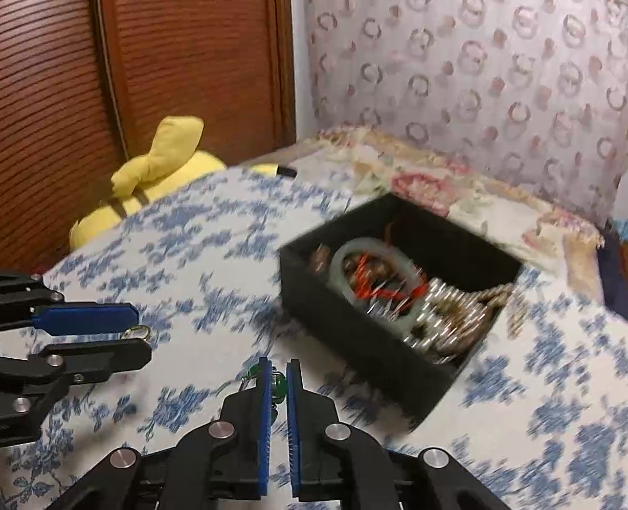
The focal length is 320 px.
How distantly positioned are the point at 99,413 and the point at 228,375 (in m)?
0.09

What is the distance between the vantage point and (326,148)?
1223mm

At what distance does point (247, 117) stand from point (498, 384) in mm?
1201

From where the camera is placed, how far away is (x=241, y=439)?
0.07 m

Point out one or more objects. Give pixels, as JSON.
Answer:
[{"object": "pale bangle", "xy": [375, 274]}]

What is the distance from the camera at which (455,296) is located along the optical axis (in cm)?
20.9

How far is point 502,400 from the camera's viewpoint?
16.8 cm

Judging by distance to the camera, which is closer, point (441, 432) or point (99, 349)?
point (99, 349)

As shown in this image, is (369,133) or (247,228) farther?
(369,133)

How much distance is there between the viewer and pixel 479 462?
0.447 feet

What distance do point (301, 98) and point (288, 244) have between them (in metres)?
2.23

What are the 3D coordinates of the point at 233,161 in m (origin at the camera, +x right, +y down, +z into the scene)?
(-0.298, -0.365, 1.151)

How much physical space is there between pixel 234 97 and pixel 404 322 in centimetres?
109.6

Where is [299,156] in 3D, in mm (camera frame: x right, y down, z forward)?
(-48, -369, 1139)

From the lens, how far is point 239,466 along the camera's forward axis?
6.3 cm

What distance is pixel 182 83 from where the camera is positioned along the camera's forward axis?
81.3cm

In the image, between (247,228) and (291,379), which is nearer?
(291,379)

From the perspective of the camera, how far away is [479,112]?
1.61 m
